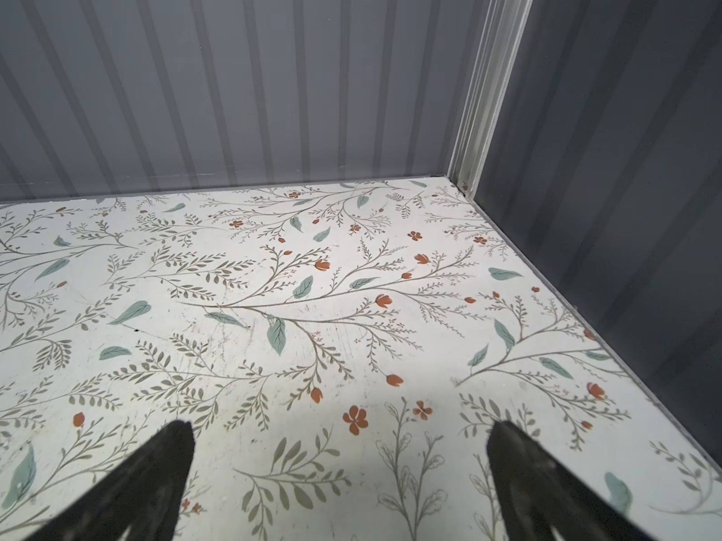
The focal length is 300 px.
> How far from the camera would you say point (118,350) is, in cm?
23 cm
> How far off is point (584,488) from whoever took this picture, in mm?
73 mm
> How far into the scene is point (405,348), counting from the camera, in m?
0.25 m
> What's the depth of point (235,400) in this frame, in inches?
8 in
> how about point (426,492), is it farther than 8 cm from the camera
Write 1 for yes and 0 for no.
1
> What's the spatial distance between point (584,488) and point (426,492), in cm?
13 cm
